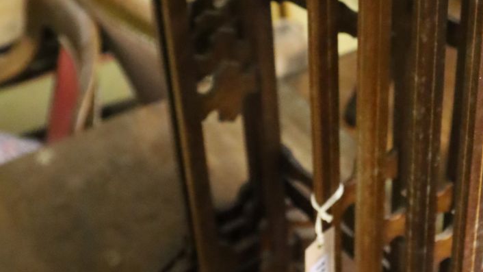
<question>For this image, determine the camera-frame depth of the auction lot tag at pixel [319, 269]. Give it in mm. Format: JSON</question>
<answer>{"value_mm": 764}</answer>
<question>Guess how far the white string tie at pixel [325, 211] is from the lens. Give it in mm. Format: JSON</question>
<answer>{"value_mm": 748}</answer>
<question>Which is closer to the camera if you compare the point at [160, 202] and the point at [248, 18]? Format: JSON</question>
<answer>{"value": "point at [248, 18]"}</answer>
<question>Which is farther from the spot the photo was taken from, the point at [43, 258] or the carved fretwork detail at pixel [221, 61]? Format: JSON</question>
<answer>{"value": "point at [43, 258]"}</answer>
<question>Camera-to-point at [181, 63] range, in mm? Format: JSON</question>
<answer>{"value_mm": 844}</answer>
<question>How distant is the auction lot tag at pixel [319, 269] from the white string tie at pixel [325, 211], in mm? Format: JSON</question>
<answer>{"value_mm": 43}</answer>
